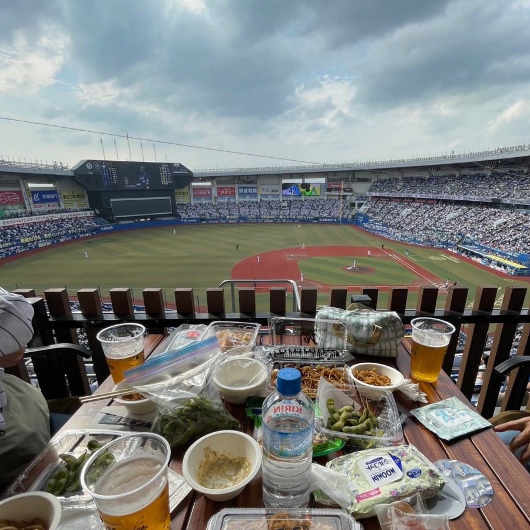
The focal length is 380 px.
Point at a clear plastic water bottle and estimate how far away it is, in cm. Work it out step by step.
Position in the image: (287, 443)
Opposite edges: (285, 507), (289, 368)
Size in pixels = sqrt((289 - 285)**2 + (507 - 368)**2) = 139 px
Real size ~ 18.6 cm
Depth = focal length * real size / size in pixels = 380 * 18.6 / 139 = 50.8 cm
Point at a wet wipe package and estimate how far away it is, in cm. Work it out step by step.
Position in the image: (386, 477)
Opposite edges: (313, 493), (437, 471)
Size in pixels = sqrt((437 - 313)**2 + (493 - 471)**2) = 126 px
Real size ~ 17.6 cm
Depth = focal length * real size / size in pixels = 380 * 17.6 / 126 = 53.1 cm
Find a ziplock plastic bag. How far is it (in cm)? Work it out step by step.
Position in the image: (184, 393)
Opposite edges: (168, 351), (201, 436)
Size in pixels = sqrt((201 - 168)**2 + (436 - 351)**2) = 91 px
Real size ~ 14.9 cm
Depth = focal length * real size / size in pixels = 380 * 14.9 / 91 = 62.2 cm
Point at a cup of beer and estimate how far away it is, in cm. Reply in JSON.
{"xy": [132, 494], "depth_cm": 40.9}
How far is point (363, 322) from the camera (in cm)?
86.4
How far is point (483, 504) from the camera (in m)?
0.51
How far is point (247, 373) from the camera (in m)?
0.76
